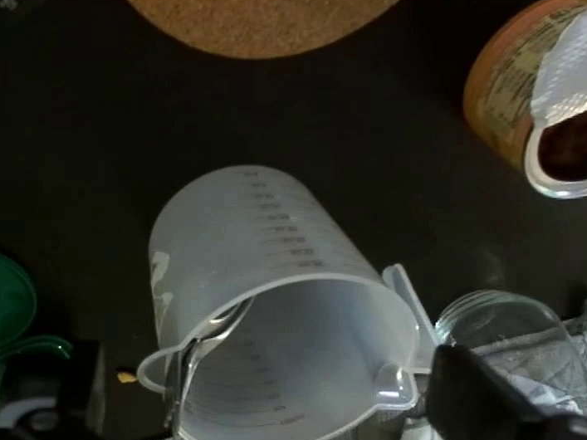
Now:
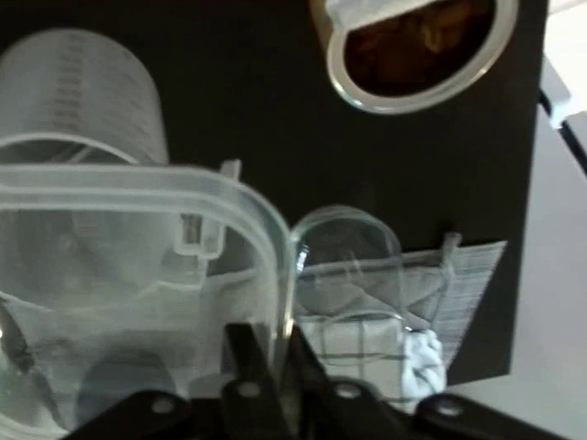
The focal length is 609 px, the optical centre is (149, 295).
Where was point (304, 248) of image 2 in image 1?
[452, 339]
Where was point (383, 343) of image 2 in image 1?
hidden
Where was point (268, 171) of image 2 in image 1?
[411, 269]
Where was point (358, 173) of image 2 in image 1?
[499, 256]
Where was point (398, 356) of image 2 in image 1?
hidden
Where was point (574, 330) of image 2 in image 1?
out of view
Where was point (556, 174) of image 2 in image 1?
out of view
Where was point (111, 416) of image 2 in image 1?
on the gripper
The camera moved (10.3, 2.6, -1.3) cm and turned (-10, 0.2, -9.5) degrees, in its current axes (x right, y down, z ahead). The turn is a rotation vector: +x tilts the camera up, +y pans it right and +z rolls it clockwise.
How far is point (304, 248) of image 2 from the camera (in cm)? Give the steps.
Match in image 1: (452, 339)
Lens distortion: small
With the camera's turn undone = (452, 339) rotated by (10, -0.2, 9.5) degrees = (445, 282)
Disparity in x = 445 - 304 = 141 px
Pixels from centre = 445 - 149 = 296 px
Depth = (focal length · move right - pixels from centre · move ahead) / disparity = (609 · 10.3 - 296 · (-1.3)) / 141 = (6272.7 - (-384.8)) / 141 = 6657.5 / 141 = 47.2 cm
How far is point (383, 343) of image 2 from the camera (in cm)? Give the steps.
Match in image 1: hidden, so can't triangulate
Estimated depth ≈ 54.5 cm
